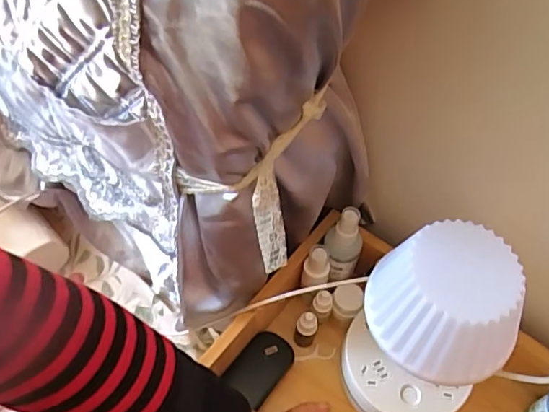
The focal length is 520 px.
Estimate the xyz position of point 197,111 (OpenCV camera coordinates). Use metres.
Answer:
(-0.052, -0.063, 0.351)

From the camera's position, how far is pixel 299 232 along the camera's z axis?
0.53m

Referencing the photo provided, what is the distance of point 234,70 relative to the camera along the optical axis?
12.44 inches

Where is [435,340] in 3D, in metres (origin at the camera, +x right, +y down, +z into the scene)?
(0.110, 0.092, 0.354)

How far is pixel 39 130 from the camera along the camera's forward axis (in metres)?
0.55

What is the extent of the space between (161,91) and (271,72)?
0.09 meters

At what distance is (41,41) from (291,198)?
234 millimetres

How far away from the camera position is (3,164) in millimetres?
633

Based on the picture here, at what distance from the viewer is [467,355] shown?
1.161ft

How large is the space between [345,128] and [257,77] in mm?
154

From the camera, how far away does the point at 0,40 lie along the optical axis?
18.49 inches

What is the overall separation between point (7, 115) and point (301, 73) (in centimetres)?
39.2

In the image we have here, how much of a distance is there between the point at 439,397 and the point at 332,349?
122 millimetres

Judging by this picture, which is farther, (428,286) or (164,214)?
(164,214)

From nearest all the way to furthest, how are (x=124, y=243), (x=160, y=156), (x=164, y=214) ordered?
(x=160, y=156) → (x=164, y=214) → (x=124, y=243)

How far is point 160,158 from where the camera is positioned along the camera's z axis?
430 mm

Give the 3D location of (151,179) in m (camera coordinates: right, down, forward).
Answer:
(-0.106, -0.023, 0.458)

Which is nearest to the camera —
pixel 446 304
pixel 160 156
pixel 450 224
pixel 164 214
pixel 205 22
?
pixel 205 22

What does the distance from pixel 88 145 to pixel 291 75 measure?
0.24 meters

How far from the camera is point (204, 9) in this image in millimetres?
304

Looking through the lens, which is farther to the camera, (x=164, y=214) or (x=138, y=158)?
(x=164, y=214)

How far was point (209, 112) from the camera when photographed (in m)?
0.35

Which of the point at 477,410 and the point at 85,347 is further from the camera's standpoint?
the point at 477,410
